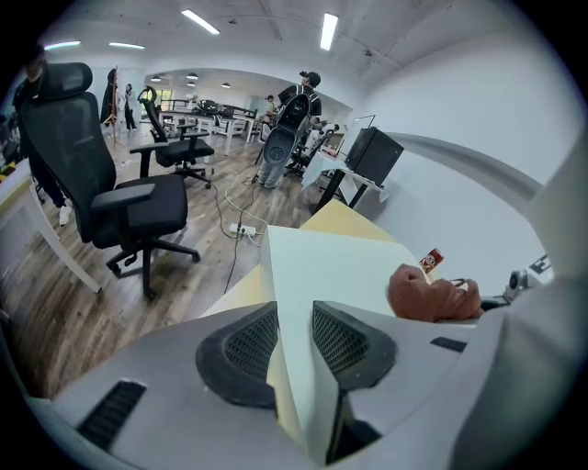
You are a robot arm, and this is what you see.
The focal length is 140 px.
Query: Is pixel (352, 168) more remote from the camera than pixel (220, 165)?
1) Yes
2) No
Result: 2) No
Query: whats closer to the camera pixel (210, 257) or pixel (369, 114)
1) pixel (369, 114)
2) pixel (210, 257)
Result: 2) pixel (210, 257)
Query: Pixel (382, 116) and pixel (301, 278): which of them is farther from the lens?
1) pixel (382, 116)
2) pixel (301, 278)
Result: 1) pixel (382, 116)
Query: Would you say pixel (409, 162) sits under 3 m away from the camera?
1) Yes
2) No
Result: 1) Yes
